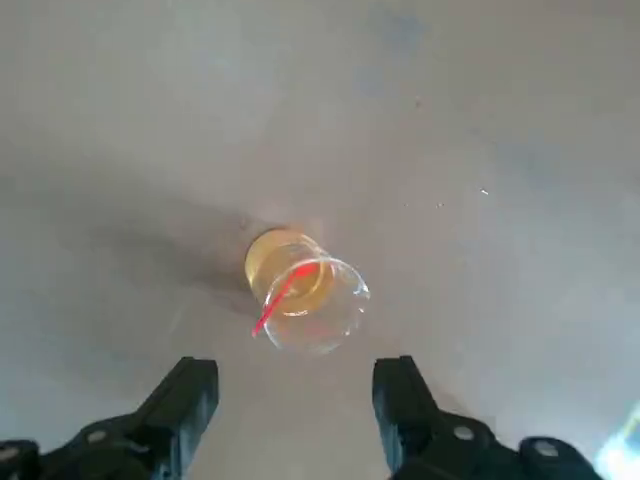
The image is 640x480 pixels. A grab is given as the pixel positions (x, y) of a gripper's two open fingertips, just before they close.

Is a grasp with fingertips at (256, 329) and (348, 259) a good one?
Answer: Yes

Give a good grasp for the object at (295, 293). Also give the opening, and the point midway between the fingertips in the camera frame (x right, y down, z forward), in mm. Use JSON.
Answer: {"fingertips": [[257, 322], [349, 255]], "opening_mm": 90, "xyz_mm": [-15, 35, 308]}

